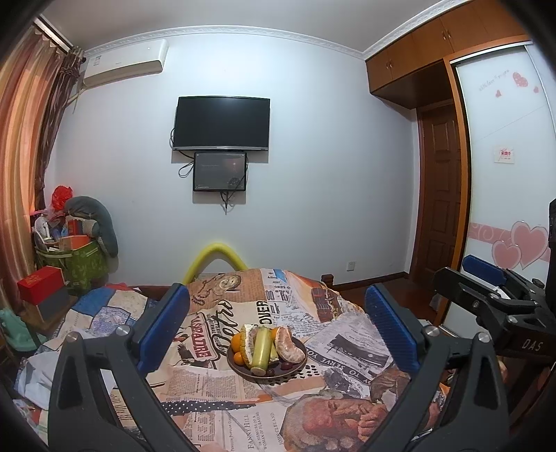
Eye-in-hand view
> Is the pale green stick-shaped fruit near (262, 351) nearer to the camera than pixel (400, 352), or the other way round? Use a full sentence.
In the depth comparison of pixel (400, 352) and the pale green stick-shaped fruit near (262, 351), the closer one is pixel (400, 352).
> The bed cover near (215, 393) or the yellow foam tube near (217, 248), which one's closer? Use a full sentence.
Checking the yellow foam tube near (217, 248) against the bed cover near (215, 393), the one with less depth is the bed cover.
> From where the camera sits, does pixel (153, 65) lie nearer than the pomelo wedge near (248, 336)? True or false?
False.
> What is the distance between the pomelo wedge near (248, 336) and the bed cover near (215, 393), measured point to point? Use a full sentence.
The direct distance between the pomelo wedge near (248, 336) and the bed cover near (215, 393) works out to 16 cm.
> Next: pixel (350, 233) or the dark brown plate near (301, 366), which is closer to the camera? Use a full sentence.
Of pixel (350, 233) and the dark brown plate near (301, 366), the camera is closer to the dark brown plate near (301, 366).
